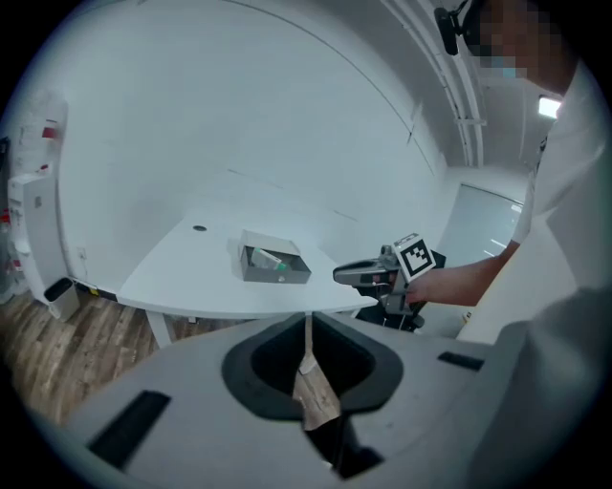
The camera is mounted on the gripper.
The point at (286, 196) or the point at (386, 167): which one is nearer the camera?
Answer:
the point at (286, 196)
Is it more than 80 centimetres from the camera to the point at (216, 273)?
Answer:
no
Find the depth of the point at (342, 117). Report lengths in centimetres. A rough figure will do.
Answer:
78 centimetres
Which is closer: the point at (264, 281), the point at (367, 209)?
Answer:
the point at (264, 281)
